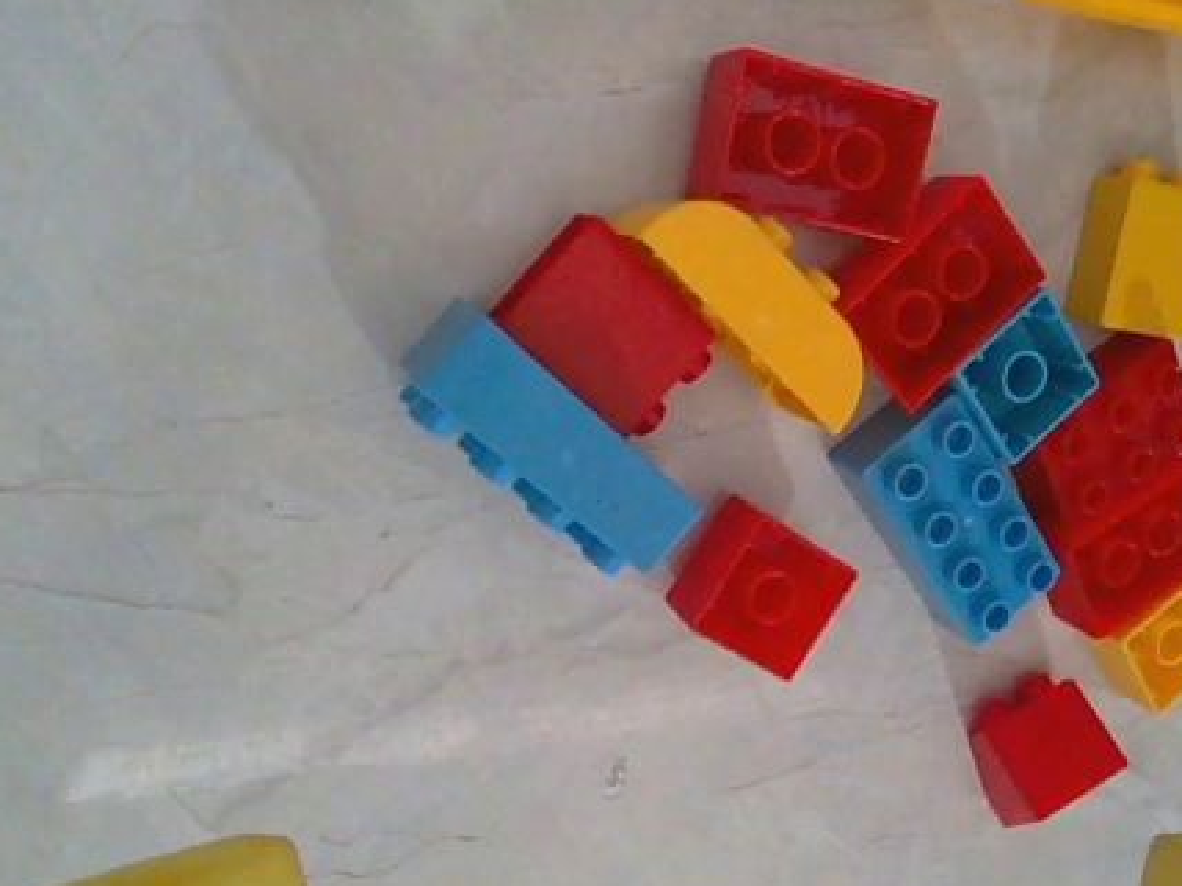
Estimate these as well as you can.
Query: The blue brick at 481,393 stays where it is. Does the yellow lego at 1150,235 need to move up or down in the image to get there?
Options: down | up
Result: down
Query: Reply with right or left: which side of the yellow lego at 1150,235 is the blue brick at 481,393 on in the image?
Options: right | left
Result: left
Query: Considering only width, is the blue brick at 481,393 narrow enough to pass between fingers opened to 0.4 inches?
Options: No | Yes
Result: No
